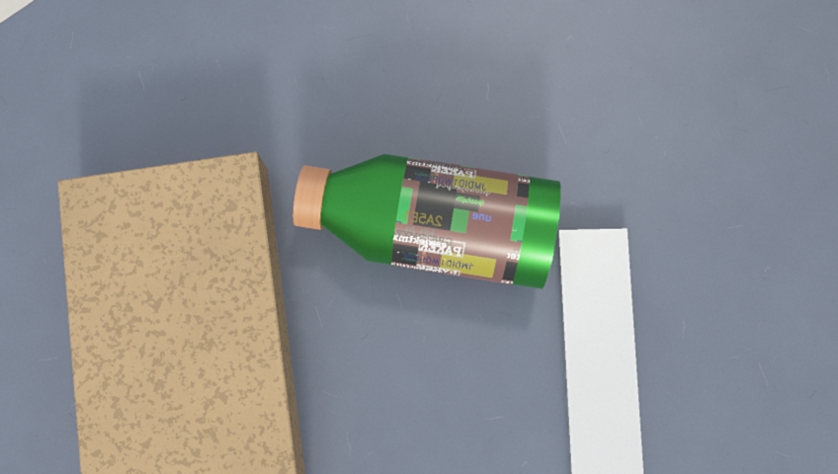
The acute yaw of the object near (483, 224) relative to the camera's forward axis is 81 degrees.
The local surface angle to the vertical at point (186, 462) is 90 degrees.
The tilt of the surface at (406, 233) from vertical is 56 degrees.
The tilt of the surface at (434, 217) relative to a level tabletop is 13 degrees.
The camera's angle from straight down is 11 degrees.
